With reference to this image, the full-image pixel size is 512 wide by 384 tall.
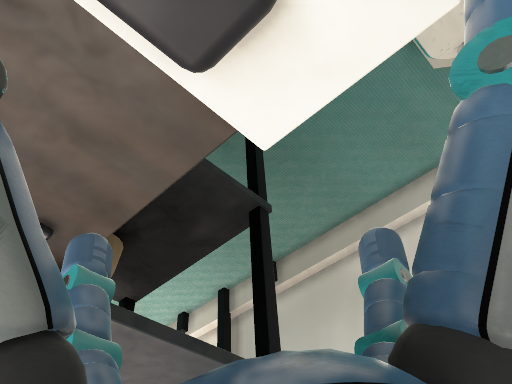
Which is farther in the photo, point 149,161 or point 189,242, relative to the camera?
point 189,242

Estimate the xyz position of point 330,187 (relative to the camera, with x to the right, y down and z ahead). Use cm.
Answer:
(22.7, -1.4, 136.4)

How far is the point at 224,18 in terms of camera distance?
18.4 cm

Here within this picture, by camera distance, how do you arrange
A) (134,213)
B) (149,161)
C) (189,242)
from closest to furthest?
1. (149,161)
2. (134,213)
3. (189,242)

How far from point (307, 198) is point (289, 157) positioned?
182 millimetres

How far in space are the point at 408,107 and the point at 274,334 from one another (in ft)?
2.771

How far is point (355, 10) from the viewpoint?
0.698ft

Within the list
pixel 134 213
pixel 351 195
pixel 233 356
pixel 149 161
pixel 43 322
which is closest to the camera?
pixel 43 322

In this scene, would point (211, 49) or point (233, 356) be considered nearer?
point (211, 49)

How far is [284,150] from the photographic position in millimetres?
1252

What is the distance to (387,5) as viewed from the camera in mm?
212

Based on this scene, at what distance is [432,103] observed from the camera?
116.4 centimetres

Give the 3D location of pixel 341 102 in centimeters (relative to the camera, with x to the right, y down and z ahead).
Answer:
(21.9, -23.0, 114.8)

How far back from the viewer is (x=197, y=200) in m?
0.641

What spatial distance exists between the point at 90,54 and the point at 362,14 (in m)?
0.137

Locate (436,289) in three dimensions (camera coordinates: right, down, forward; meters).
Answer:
(0.020, 0.011, 0.049)

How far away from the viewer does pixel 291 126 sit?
259 mm

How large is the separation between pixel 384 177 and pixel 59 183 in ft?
3.853

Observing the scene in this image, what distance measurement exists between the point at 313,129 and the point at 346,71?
98.1 cm

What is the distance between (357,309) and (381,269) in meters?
1.243

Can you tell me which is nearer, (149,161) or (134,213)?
(149,161)

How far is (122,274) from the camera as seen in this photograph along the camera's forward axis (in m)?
0.759

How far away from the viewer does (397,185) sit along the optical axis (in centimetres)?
137.1
